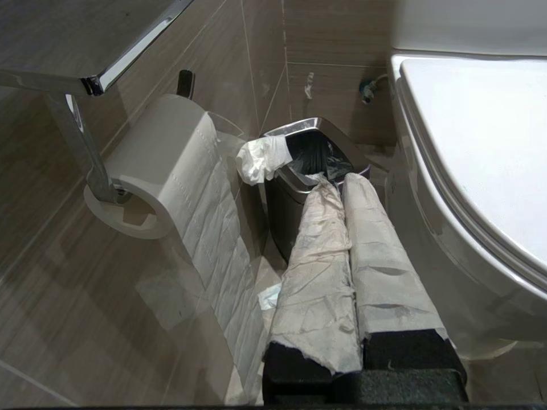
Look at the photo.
The z-distance from the camera to the wall roll holder @ (99, 182) is 9.2 inches.
A string stretched from the spot at (247, 322) to the wall roll holder @ (99, 182) would measure 11.9 inches.
The depth of the spot at (523, 385) is 24.2 inches.
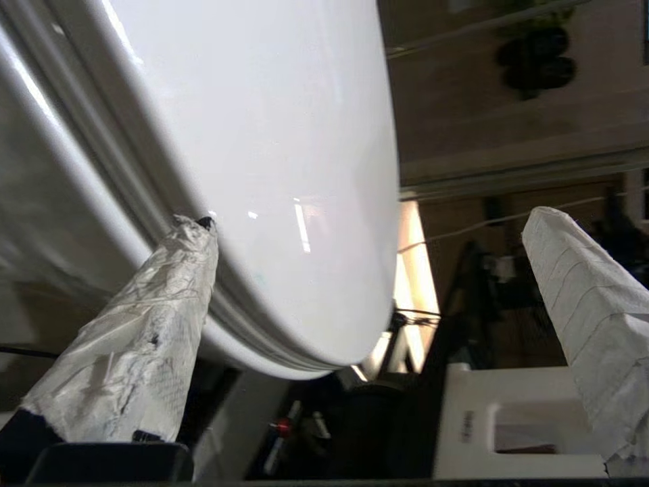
The z-distance from the camera to the spot at (425, 289) is 54.5 inches.
A string stretched from the spot at (425, 289) to the spot at (151, 176) would measure 50.4 inches.
The depth of the spot at (324, 112) is 12.6 inches.
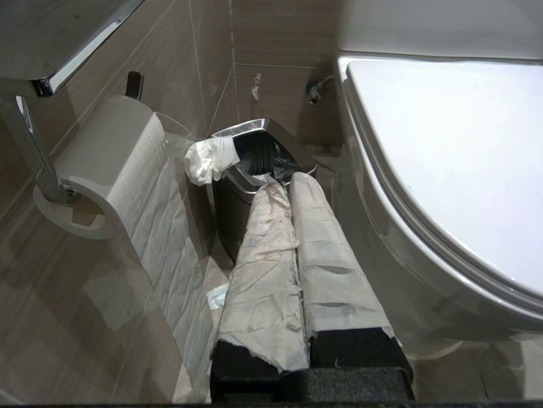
The z-distance from the camera to the spot at (235, 18) is 37.7 inches.
A string stretched from the spot at (400, 248) to the spot at (235, 18) would measure 30.4 inches.
The depth of the spot at (400, 248) is 18.6 inches.
